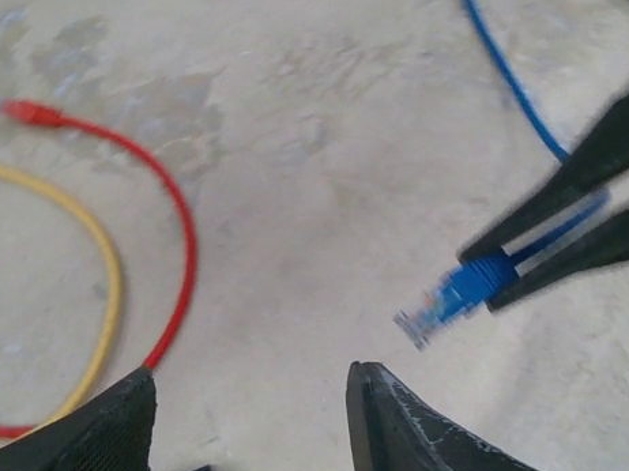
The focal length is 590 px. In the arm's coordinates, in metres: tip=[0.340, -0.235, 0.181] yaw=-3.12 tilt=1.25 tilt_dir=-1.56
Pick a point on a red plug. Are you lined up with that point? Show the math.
Red plug: at (31, 113)
Spot straight below the gripper: (262, 451)
Gap right in the picture ≈ -0.142 m
Gap up in the picture ≈ 0.191 m
Picture right, in the arm's axes = (cos(yaw), sin(yaw)) = (cos(-3.12), sin(-3.12)) = (-1.000, -0.022)
Picture up, in the arm's axes = (-sin(yaw), cos(yaw)) = (0.022, -1.000)
Move = gap right × picture right + gap up × picture up = -0.142 × (-1.000, -0.022) + 0.191 × (0.022, -1.000) = (0.146, -0.188) m
New position = tip + move = (0.340, -0.235) + (0.146, -0.188) = (0.486, -0.423) m
Distance to move = √(0.146² + (-0.188)²) = 0.238 m
Lined up (within 0.02 m)? 0.238 ≥ 0.02, so no
